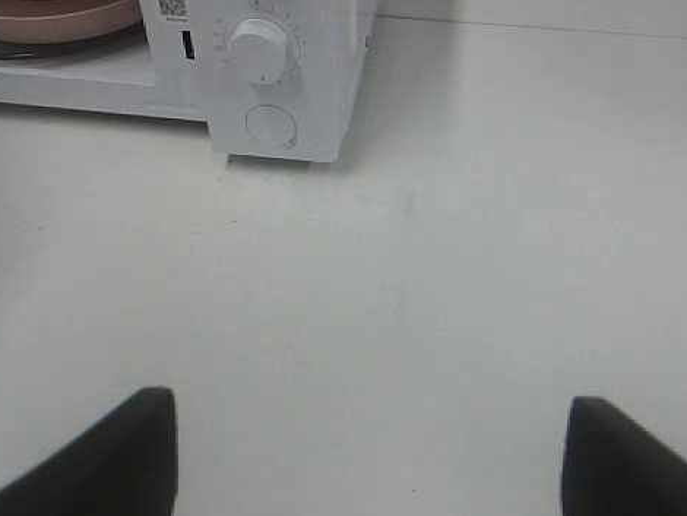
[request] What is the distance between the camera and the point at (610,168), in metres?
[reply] Approx. 0.536 metres
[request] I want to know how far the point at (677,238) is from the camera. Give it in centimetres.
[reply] Approx. 48.7 centimetres
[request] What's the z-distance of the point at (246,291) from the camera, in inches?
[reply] Approx. 18.2 inches
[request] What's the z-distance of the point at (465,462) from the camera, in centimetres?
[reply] Approx. 38.3 centimetres
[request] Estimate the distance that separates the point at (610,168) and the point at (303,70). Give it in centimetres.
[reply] Approx. 24.0 centimetres
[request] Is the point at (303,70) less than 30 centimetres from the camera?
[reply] No
